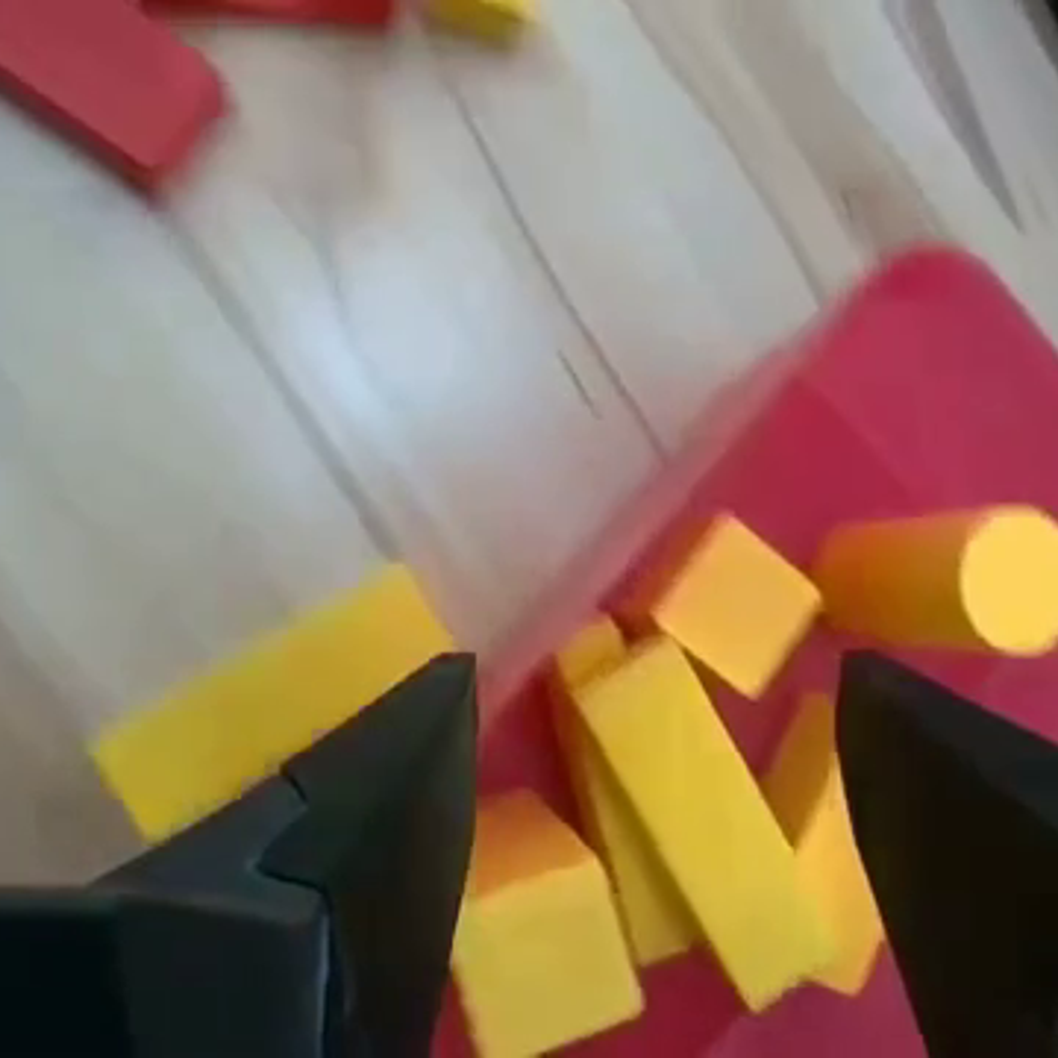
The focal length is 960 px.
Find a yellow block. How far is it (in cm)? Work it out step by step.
Location: (224, 730)
Opposite edges: (119, 795), (428, 606)
Span in pixels = sqrt((428 - 119)^2 + (795 - 606)^2) = 362 px
True span ≈ 7.3 cm
Depth = focal length * true span / span in pixels = 960 * 7.3 / 362 = 19.4 cm
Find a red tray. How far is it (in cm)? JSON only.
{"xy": [921, 412], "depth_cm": 24.7}
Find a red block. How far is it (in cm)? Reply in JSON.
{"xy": [80, 57], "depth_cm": 19.9}
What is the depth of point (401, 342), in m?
0.227
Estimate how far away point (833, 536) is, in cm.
24.9
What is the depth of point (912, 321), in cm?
21.2
